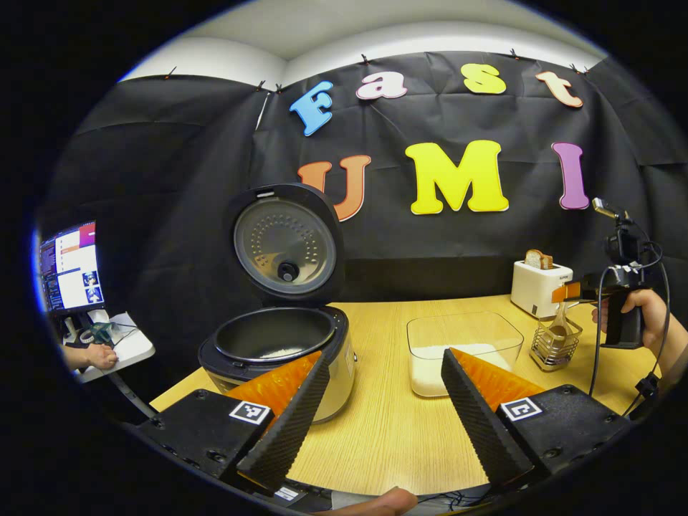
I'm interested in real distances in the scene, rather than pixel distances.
est. distance the point at (270, 337) to the point at (513, 218) ... 30.0 inches.
the point at (493, 211) depth from viewpoint ... 23.4 inches.
distance from camera to the point at (202, 209) ... 31.2 inches.
closer to camera (the point at (513, 218) vs the point at (321, 321)) ... The point at (321, 321).
the point at (258, 148) camera distance ... 35.7 inches.
lens-to-point at (297, 175) distance ... 34.8 inches.
